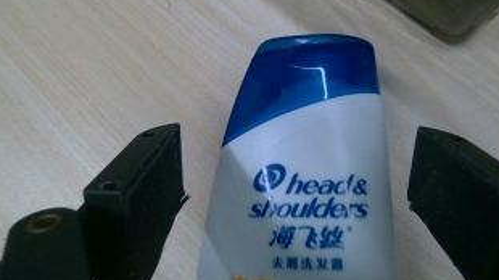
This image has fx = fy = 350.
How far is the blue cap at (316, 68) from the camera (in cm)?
11.8
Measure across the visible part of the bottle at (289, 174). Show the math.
True size ≈ 5.1 cm
Opposite edges: (216, 174), (387, 174)
Size in pixels = 387 - 216 = 171 px
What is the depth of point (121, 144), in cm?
14.1
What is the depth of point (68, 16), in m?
0.159
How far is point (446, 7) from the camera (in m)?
0.131
